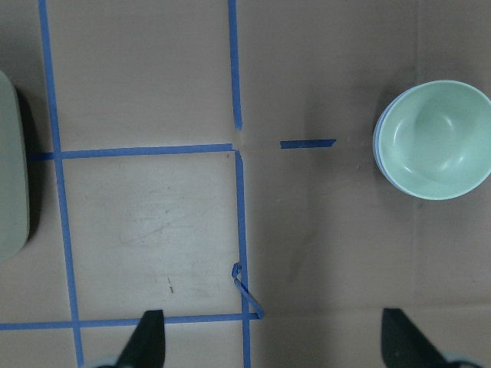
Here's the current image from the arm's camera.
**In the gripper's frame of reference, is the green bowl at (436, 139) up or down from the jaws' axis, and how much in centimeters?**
up: 8.5 cm

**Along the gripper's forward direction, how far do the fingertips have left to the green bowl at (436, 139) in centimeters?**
31.2 cm

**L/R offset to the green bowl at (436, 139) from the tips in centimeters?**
right: 23.4 cm

